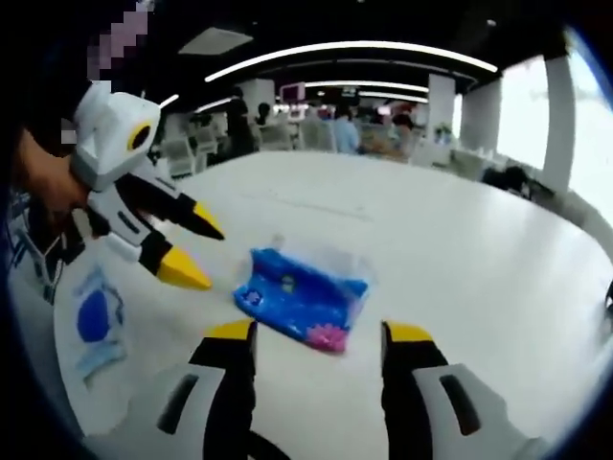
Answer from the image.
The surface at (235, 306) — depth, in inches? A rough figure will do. 8
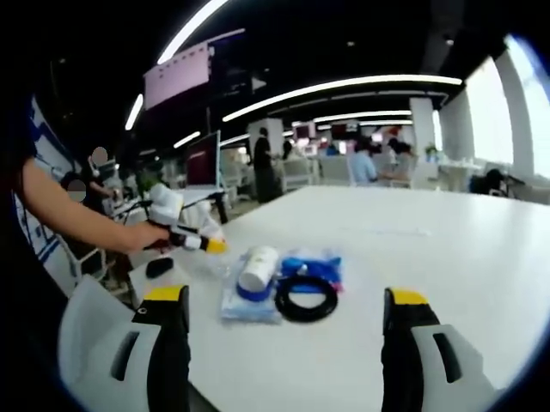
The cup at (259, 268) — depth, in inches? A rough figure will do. 12
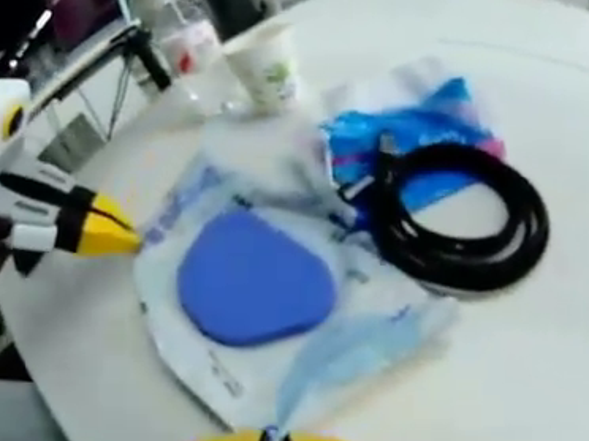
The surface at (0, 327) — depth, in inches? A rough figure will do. 44
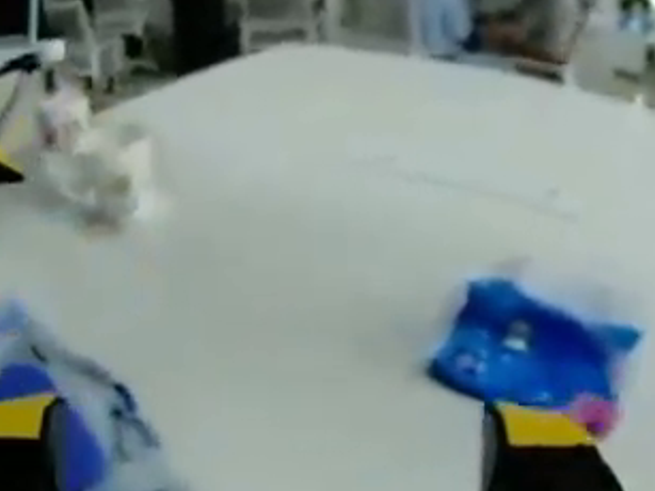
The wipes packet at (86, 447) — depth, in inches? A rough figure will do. 8
